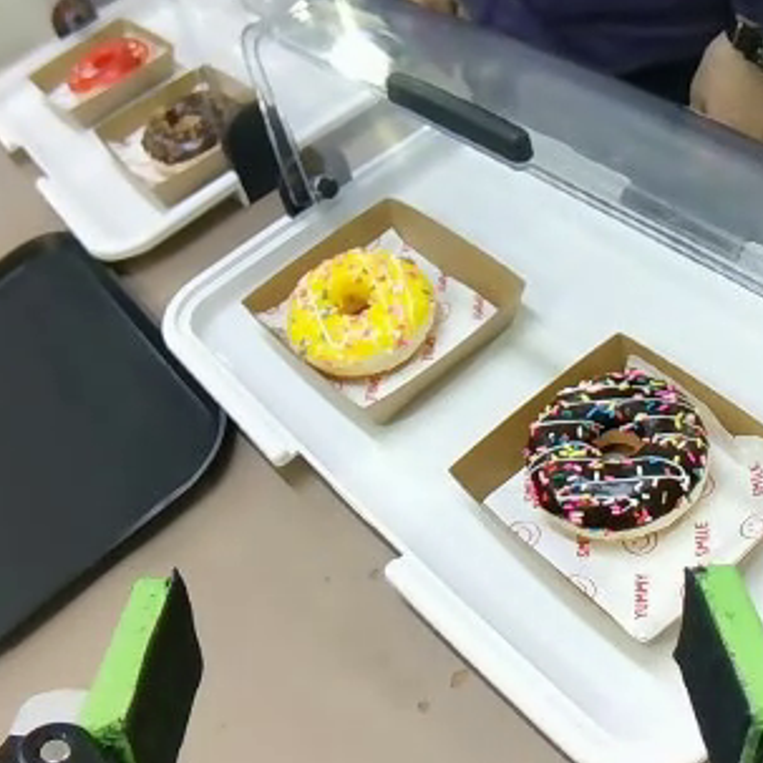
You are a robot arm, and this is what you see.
> The chocolate donut near (620, 449) width? Reply in plain English.
Maybe 9.1 cm.
> Any idea how wide the yellow donut near (361, 310) is? Reply in plain English.
roughly 9.2 cm
> The chocolate donut near (620, 449) and the black tray near (26, 429): which one is nearer to the camera? Reply in plain English.
Should be the chocolate donut.
> distance from camera to the yellow donut near (361, 310)? Reply in plain English.
It's about 57.7 cm away.
